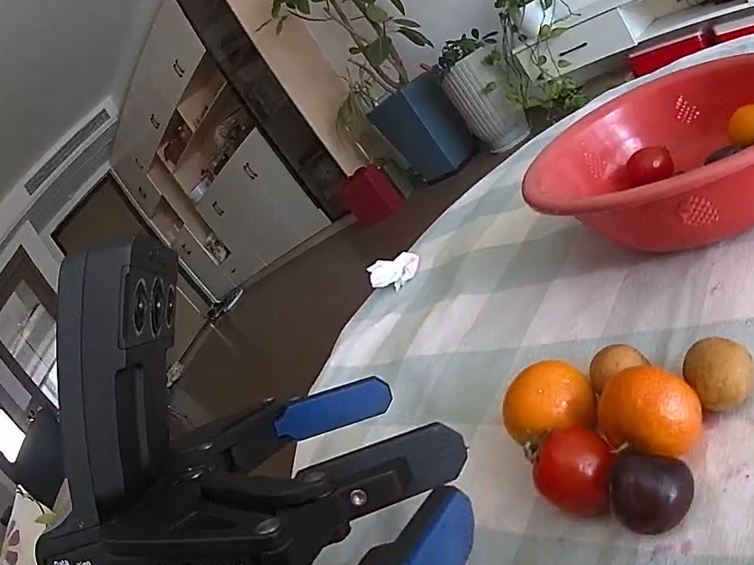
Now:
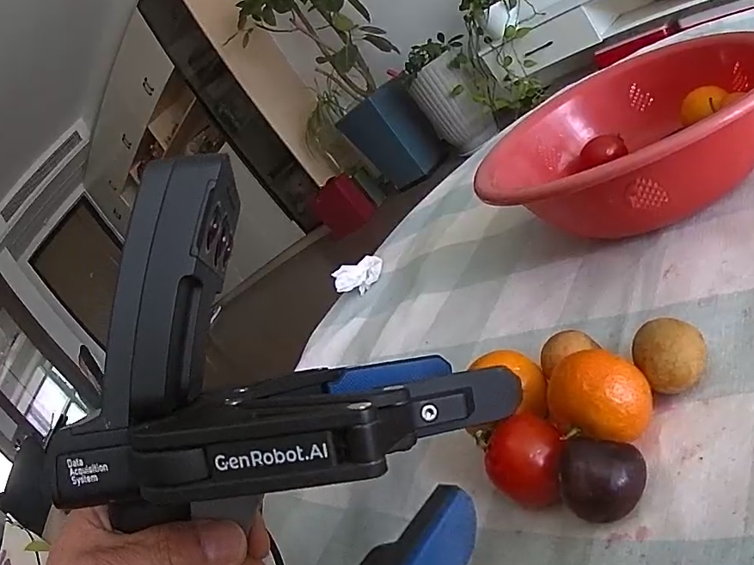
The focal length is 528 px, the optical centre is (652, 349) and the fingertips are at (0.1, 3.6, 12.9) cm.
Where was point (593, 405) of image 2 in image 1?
[646, 420]
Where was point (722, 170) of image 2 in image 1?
out of view
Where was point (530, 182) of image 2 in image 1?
[579, 193]
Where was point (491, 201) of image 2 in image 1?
[539, 209]
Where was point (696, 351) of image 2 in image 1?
[745, 371]
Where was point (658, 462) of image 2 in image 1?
[705, 478]
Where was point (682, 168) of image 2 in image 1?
[735, 188]
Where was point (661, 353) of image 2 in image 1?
[712, 371]
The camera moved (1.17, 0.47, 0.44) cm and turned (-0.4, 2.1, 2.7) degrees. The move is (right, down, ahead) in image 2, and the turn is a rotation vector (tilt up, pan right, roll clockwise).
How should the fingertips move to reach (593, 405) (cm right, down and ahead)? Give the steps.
Match in image 1: (646, 420)
Lens distortion: small
With the camera's turn undone = (646, 420) rotated by (0.4, -2.1, -2.7) degrees = (630, 417)
Shift in x = 630 - 593 = 37 px
Pixels from centre = 630 - 652 = -22 px
Depth = (focal length × move right - pixels from centre × move ahead) / shift = (528 × 1.17 - (-22) × 0.44) / 37 = (617.76 - (-9.68)) / 37 = 627.44 / 37 = 17.0 cm
Right of the camera = (x - centre x) × depth / focal length = (593 - 652) × 17.0 / 528 = -1.9 cm
Down from the camera = (y - centre y) × depth / focal length = (405 - 349) × 17.0 / 528 = 1.8 cm
From the fingertips = (right, down, depth) - fingertips = (-1.9, 1.8, 17.0) - (0.1, 3.6, 12.9) = (-2.0, -1.8, 4.1) cm
If I closed now, would that point be between the fingertips? no
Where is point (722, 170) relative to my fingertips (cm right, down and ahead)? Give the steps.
Match in image 1: out of view, so can't triangulate
Estimated depth ≈ 23.9 cm
Right of the camera ≈ 3.3 cm
Down from the camera ≈ -8.5 cm
From the fingertips = (right, down, depth) - fingertips = (3.3, -8.5, 23.9) - (0.1, 3.6, 12.9) = (3.2, -12.1, 11.0) cm
If I closed now, would that point be between the fingertips? no
